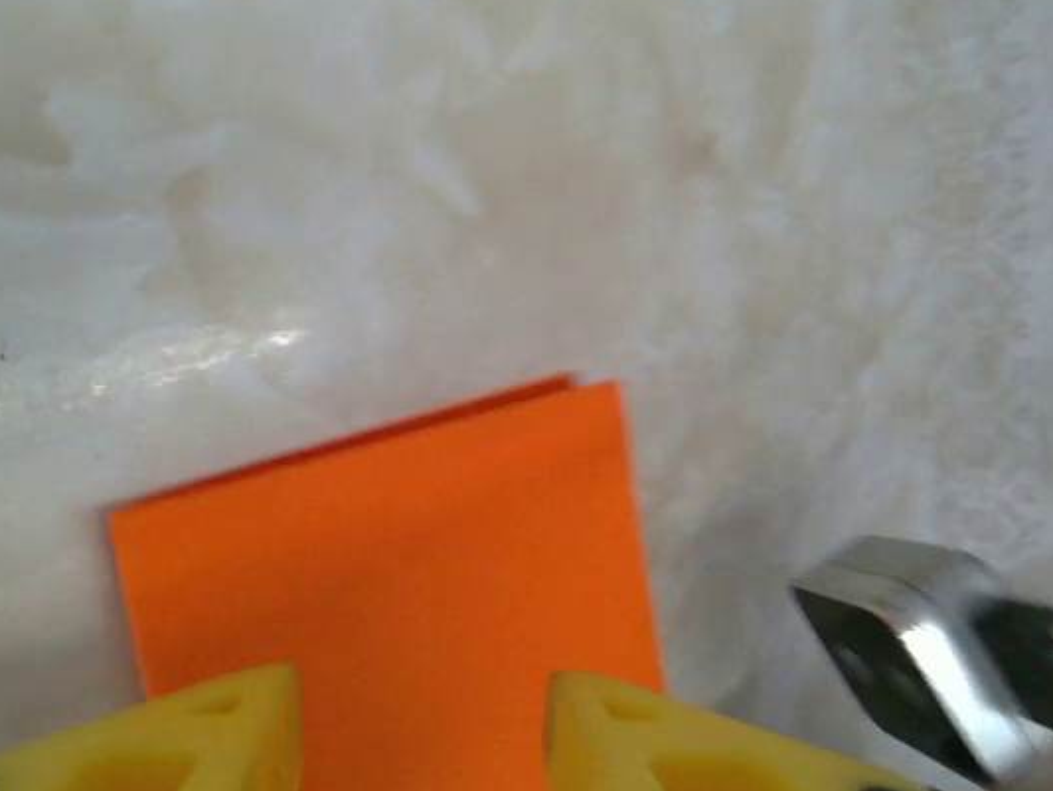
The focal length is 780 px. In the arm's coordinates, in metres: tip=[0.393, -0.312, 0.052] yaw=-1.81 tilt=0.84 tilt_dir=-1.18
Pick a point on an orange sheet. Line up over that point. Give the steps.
Orange sheet: pixel (437, 560)
Spot straight below the gripper: (283, 649)
Gap right in the image: about 0.031 m
Gap up in the image: about 0.010 m
Image right, in the arm's axes = (cos(yaw), sin(yaw)) = (cos(-1.81), sin(-1.81)) = (-0.237, -0.972)
Image up, in the arm's axes = (-sin(yaw), cos(yaw)) = (0.972, -0.237)
Move = gap right * image right + gap up * image up = 0.031 * (-0.237, -0.972) + 0.010 * (0.972, -0.237) = (0.002, -0.033) m
Goal = tip + move = (0.393, -0.312) + (0.002, -0.033) = (0.395, -0.345) m
Distance to move = sqrt(0.002^2 + (-0.033)^2) = 0.033 m
Lined up already (within 0.02 m)? 0.033 >= 0.02, so no
